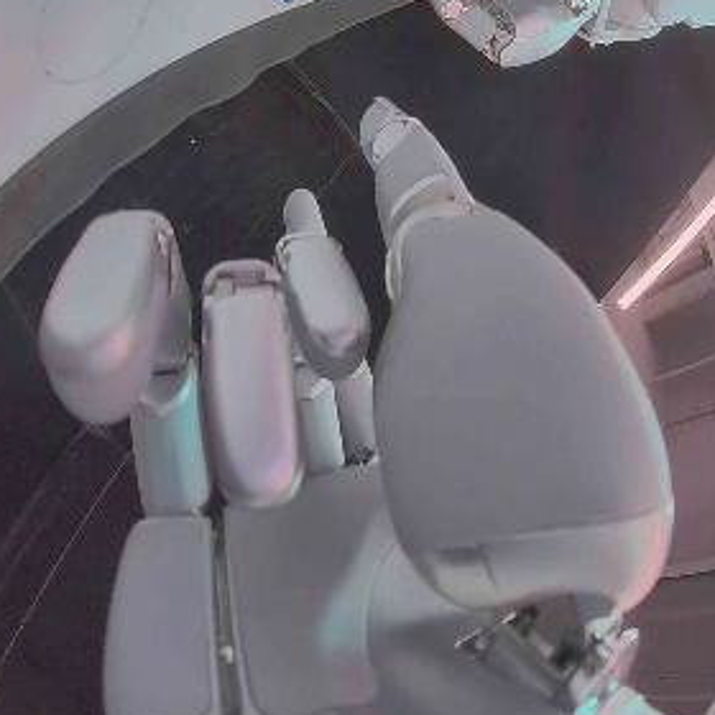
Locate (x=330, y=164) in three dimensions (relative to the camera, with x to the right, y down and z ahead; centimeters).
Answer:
(-7.5, -38.4, 80.7)

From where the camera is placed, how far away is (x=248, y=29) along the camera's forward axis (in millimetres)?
222

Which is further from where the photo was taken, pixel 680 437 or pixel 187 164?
pixel 680 437

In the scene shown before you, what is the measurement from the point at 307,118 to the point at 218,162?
249 mm

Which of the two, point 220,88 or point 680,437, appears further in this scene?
point 680,437

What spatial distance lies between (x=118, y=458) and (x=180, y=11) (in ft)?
2.28

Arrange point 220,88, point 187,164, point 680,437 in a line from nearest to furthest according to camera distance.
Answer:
point 220,88
point 187,164
point 680,437

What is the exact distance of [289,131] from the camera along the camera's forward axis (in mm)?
737

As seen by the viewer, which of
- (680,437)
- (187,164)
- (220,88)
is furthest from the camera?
(680,437)

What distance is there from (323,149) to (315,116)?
0.07 meters

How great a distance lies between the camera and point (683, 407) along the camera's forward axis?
1754mm

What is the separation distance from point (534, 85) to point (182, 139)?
2.703ft

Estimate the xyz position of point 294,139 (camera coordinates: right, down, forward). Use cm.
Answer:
(-16.1, -41.1, 74.8)

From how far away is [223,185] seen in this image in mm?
670

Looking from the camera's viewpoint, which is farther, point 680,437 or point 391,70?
point 680,437

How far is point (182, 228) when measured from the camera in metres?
0.63

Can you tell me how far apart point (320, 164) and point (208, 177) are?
0.28 meters

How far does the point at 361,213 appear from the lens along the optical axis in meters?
0.86

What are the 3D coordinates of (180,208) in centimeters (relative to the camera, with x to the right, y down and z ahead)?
(-36.7, -22.3, 62.4)

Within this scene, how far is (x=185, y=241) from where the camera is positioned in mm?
640

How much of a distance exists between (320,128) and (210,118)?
27.9cm

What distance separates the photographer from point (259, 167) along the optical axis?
2.323ft

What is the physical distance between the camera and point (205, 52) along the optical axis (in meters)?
0.20
